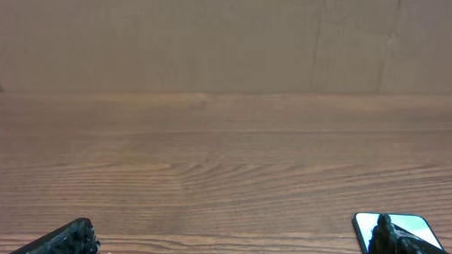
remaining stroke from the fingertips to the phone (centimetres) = 15.9
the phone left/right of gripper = right
